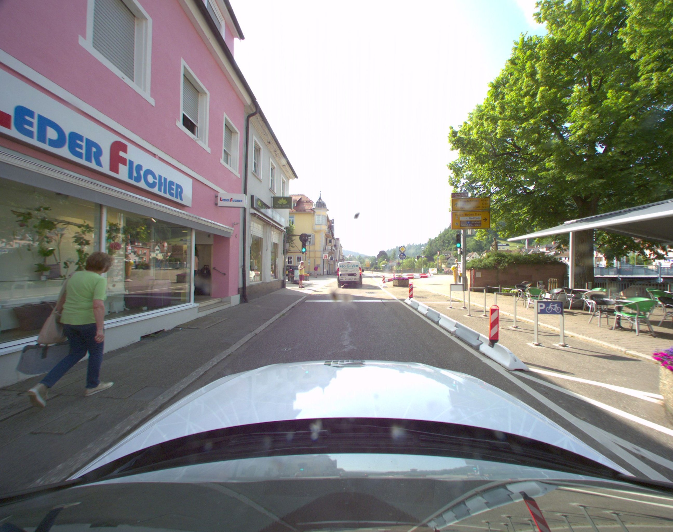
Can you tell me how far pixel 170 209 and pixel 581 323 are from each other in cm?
1069

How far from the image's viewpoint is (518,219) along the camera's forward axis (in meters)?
15.0

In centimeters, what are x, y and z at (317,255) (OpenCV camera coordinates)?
(-393, -147, 4180)

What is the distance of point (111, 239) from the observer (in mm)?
4401

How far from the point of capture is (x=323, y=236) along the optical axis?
42.6 meters

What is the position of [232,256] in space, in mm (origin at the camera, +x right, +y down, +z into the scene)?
(-3879, -271, 8969)

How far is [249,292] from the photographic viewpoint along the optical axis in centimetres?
1036

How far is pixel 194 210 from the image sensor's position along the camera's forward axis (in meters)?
6.69

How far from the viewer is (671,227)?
823 centimetres

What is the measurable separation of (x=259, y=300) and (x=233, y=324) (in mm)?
4133

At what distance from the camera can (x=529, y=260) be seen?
14.7 meters

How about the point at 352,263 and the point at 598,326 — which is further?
the point at 352,263

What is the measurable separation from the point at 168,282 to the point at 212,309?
1466 mm

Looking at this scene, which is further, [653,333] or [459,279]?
[459,279]

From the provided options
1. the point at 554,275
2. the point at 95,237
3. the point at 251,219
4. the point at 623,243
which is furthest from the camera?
the point at 554,275

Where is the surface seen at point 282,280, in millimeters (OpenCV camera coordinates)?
(-3629, 963, 15652)

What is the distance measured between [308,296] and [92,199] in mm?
9458

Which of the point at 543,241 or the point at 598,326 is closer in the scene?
the point at 598,326

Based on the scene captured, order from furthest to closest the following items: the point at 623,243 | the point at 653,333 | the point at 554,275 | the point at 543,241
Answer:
the point at 543,241 > the point at 554,275 > the point at 623,243 > the point at 653,333

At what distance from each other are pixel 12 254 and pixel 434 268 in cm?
4089

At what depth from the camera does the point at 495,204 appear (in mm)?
16948

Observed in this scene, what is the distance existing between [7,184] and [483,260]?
1815 cm

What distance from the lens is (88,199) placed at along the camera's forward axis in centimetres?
388
